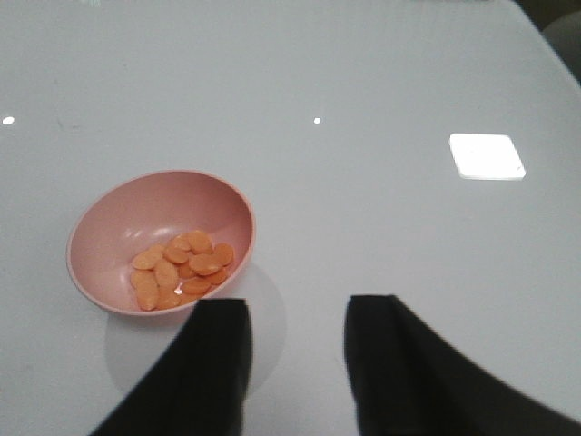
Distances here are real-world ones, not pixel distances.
The point at (351, 96) and the point at (563, 189) are 24.9 cm apart.
The point at (563, 189) lies at roughly 44.5 cm from the camera.
distance from the point at (313, 39) to the point at (299, 377) is roughly 49.1 cm
The point at (148, 73) lies at a distance from the point at (124, 203) of about 27.8 cm.
